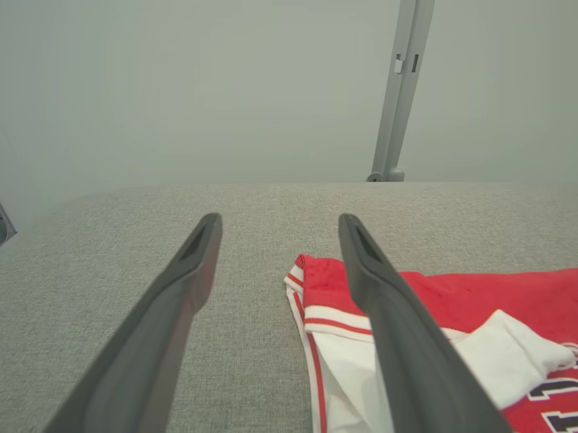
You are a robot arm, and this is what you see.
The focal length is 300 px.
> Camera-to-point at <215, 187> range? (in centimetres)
~39.1 centimetres
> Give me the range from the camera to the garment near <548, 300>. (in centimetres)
~21.5 centimetres
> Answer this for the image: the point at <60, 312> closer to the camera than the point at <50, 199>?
Yes
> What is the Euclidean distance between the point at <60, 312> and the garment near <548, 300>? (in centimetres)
~36.2 centimetres
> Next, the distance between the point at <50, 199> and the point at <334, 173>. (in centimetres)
~73.0 centimetres
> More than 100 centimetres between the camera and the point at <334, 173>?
No
